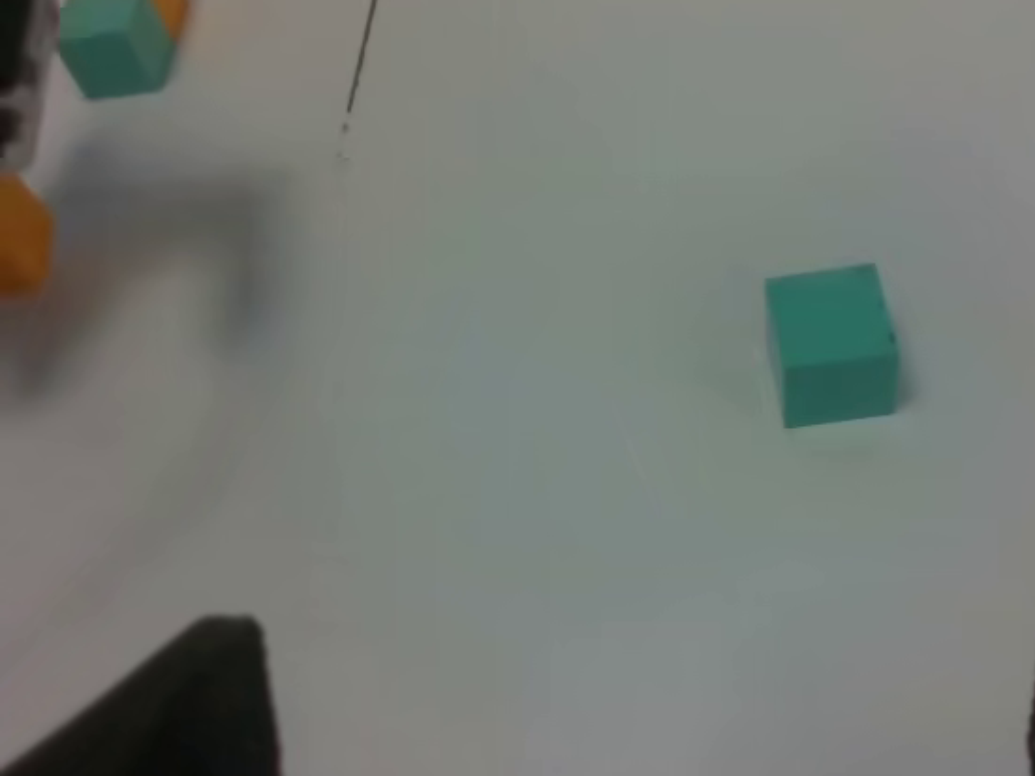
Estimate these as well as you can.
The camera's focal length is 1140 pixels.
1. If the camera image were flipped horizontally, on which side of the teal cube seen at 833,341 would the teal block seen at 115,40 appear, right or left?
right
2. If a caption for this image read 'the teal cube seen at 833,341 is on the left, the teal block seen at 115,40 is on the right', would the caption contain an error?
yes
